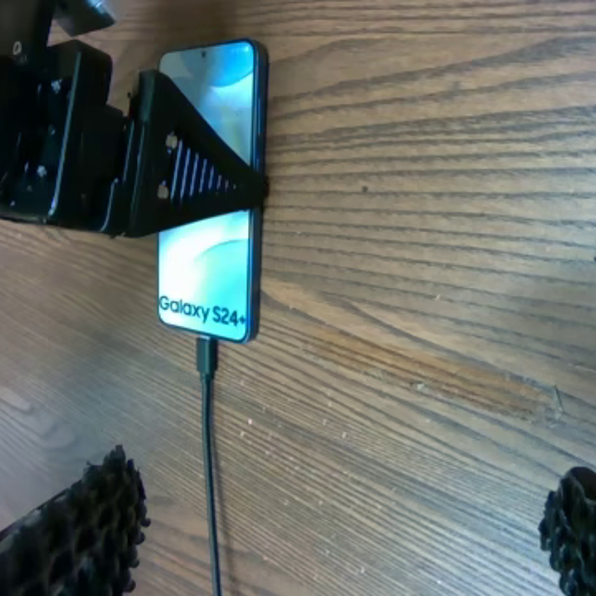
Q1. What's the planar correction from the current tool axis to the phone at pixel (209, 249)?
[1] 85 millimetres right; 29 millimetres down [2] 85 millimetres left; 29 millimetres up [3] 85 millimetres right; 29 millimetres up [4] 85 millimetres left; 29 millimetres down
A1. [4] 85 millimetres left; 29 millimetres down

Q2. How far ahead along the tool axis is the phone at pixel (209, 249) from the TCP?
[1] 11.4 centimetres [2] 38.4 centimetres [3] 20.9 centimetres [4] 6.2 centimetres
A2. [3] 20.9 centimetres

